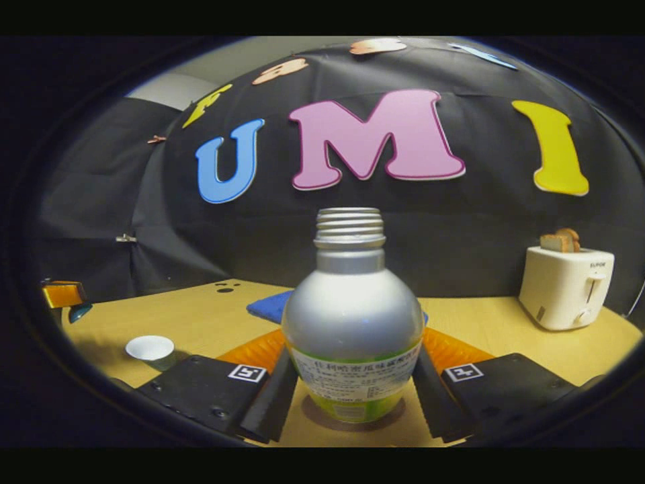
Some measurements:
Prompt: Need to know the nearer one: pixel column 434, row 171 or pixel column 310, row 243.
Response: pixel column 434, row 171

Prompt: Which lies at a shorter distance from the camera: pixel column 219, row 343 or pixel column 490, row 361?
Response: pixel column 490, row 361

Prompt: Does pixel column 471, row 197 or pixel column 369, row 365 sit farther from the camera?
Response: pixel column 471, row 197

